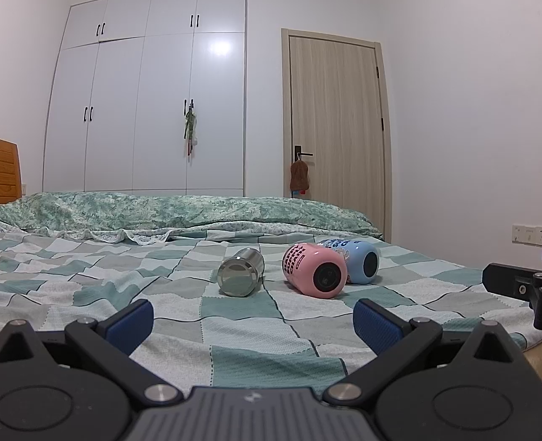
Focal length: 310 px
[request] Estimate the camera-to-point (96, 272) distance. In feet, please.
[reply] 2 ft
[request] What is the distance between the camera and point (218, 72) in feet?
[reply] 8 ft
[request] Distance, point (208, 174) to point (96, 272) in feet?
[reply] 6 ft
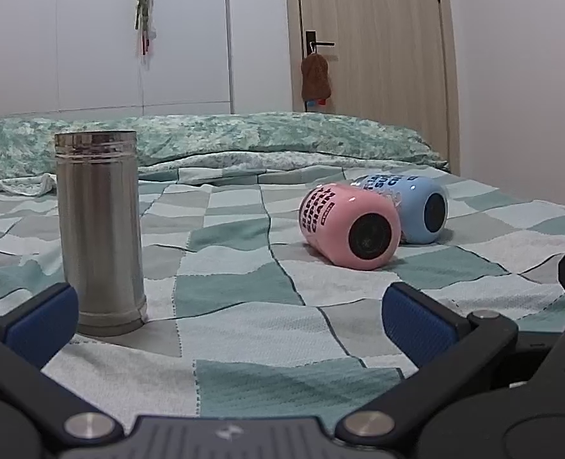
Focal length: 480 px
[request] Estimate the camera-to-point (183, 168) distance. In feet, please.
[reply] 4 ft
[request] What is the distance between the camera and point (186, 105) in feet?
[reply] 7 ft
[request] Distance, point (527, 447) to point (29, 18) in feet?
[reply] 9 ft
